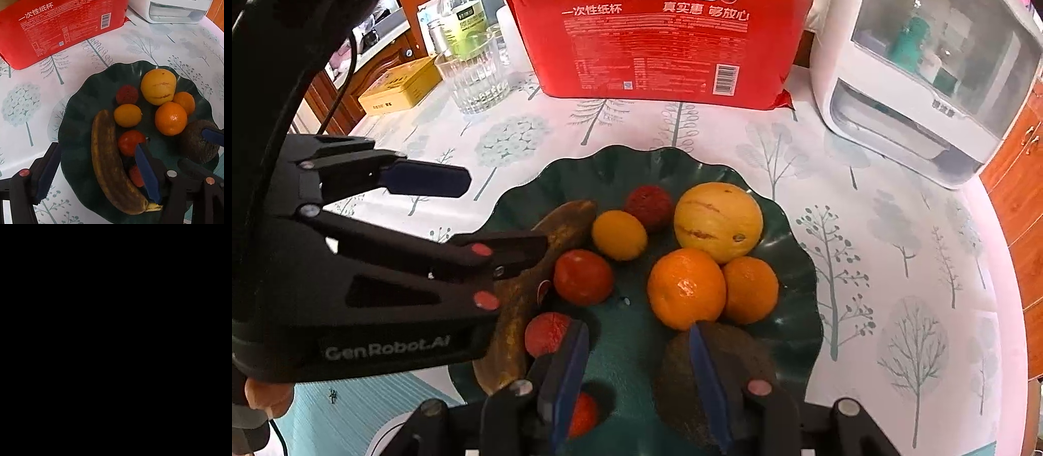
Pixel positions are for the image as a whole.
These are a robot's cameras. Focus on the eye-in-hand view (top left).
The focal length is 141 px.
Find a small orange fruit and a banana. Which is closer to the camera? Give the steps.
Small orange fruit: pixel (127, 115), depth ≈ 17.2 cm
Banana: pixel (111, 167), depth ≈ 14.7 cm
Depths: 14.7 < 17.2
Answer: banana
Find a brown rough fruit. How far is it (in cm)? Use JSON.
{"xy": [195, 144], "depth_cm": 13.3}
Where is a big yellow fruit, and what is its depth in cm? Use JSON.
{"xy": [157, 87], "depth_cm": 16.7}
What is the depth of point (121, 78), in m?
0.211
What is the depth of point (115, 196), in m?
0.134
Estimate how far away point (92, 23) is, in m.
0.232
